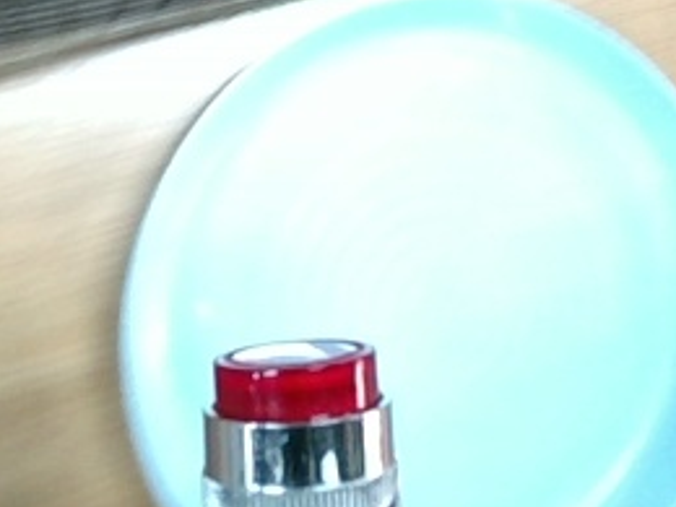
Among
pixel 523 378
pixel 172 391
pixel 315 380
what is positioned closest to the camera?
pixel 315 380

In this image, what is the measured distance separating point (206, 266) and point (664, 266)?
0.149 meters

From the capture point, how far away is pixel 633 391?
12.83 inches

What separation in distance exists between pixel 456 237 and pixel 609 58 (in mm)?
72

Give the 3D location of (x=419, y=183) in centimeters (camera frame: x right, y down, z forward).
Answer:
(2.5, -2.1, 29.8)

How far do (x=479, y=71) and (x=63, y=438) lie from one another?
15.7 cm

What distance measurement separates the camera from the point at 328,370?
0.145 meters

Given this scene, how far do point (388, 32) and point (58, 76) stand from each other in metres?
0.091

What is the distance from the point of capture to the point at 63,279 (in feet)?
0.900

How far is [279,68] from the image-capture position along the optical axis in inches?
10.72

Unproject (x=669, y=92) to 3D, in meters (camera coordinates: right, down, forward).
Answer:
(0.103, -0.050, 0.306)

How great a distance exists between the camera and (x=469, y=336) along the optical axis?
0.309 metres

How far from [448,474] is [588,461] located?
49mm

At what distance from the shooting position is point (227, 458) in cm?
14.6

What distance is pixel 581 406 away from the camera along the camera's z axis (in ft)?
1.055

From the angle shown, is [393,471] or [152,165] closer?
[393,471]

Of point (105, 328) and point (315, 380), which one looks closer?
point (315, 380)

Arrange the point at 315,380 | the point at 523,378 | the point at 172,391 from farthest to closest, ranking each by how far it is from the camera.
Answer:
the point at 523,378 → the point at 172,391 → the point at 315,380

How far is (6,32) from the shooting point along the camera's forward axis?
24.7 cm

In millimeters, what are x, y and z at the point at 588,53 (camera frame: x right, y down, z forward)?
(76, -61, 299)

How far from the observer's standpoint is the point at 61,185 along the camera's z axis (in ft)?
0.892

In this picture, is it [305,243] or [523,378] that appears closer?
[305,243]

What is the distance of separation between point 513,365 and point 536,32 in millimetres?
102
